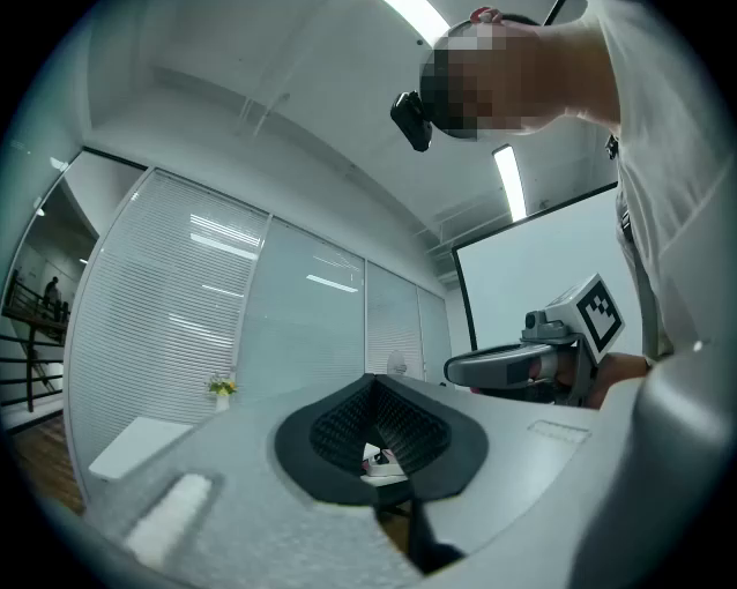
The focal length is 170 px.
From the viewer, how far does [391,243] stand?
8.124 feet

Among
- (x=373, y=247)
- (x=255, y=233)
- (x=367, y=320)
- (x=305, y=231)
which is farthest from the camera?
(x=373, y=247)

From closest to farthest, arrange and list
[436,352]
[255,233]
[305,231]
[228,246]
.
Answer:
1. [228,246]
2. [255,233]
3. [305,231]
4. [436,352]

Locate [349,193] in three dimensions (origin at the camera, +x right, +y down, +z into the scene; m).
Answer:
(-0.255, -1.347, 2.115)

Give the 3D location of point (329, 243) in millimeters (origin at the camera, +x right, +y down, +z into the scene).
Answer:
(-390, -519, 1691)

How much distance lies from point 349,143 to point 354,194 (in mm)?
672

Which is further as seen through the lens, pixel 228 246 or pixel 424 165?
pixel 424 165

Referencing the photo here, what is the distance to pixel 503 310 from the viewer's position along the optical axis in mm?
512

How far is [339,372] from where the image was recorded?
1.38m

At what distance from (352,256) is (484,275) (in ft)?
4.80

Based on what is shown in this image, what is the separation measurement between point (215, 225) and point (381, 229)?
6.501 feet

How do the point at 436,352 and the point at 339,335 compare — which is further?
the point at 436,352

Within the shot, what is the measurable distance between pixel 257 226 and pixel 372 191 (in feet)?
6.07

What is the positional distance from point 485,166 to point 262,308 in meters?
2.97

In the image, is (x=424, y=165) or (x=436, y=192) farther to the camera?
(x=436, y=192)

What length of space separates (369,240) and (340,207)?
1.767ft

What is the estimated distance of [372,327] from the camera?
5.839ft

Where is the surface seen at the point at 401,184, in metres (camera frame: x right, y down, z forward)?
(0.448, -1.509, 2.119)

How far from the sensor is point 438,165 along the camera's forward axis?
6.018 ft

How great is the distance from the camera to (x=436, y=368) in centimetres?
246.1

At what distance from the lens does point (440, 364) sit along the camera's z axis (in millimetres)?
2597

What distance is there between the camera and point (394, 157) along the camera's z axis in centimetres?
177.5

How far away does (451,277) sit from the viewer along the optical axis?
10.868ft
